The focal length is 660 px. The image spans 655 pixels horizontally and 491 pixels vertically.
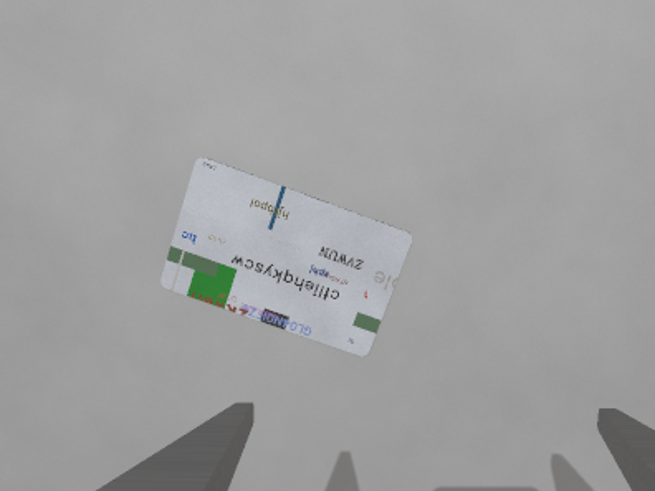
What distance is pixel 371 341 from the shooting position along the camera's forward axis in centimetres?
26.1

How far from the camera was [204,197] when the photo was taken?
256mm

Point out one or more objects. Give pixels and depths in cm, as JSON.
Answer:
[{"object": "card", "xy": [283, 257], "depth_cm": 25.8}]

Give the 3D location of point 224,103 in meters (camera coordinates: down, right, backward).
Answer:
(-0.051, -0.037, -0.248)

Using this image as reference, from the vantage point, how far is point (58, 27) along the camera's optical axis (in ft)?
0.817

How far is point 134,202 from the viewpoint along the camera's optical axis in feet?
0.854

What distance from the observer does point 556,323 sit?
0.252m

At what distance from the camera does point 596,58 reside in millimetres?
229

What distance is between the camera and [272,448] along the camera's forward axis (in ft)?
0.910

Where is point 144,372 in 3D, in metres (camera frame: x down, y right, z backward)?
(0.052, -0.073, -0.276)

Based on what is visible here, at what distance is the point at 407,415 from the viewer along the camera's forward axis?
268 millimetres
